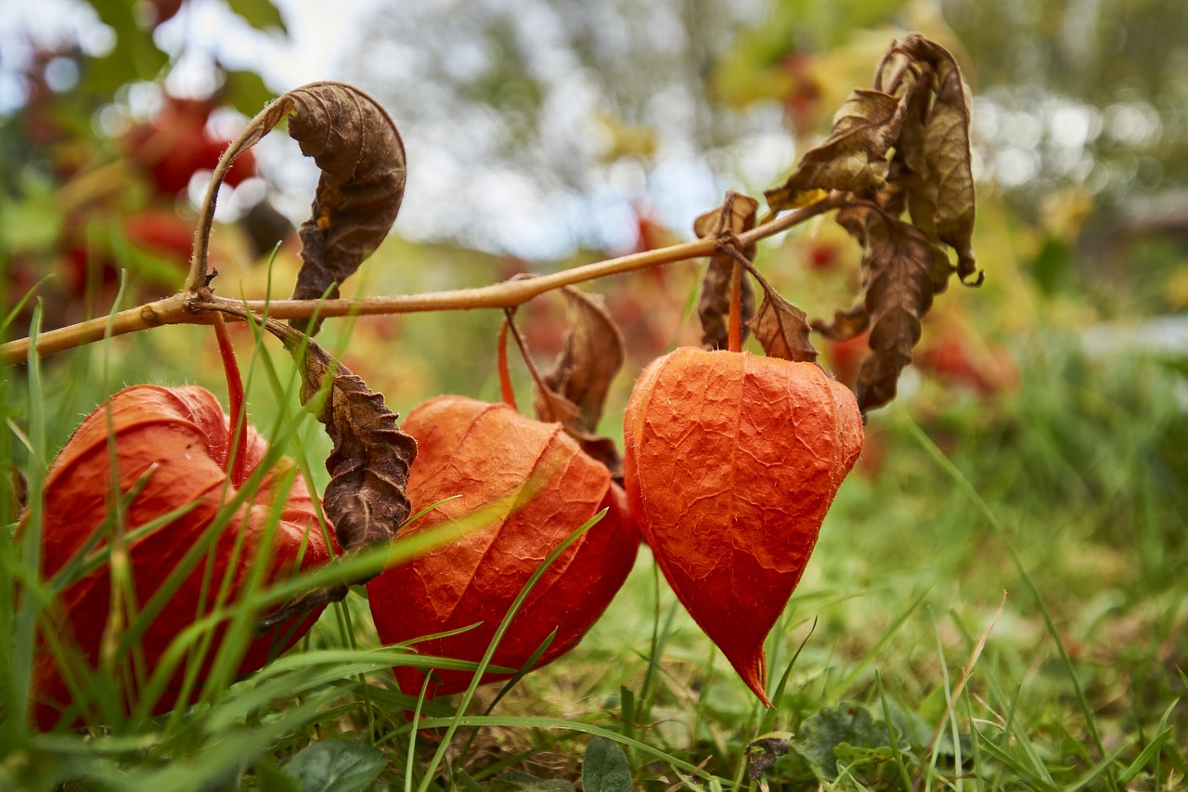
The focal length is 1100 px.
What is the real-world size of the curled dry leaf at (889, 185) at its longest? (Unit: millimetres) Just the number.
69
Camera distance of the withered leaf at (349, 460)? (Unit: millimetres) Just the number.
167
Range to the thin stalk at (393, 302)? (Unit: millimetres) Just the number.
185
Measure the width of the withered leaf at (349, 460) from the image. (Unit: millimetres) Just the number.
14
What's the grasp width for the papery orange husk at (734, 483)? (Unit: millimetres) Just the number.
33
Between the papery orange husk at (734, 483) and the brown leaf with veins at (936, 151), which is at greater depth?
brown leaf with veins
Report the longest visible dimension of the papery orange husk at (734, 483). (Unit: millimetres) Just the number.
52
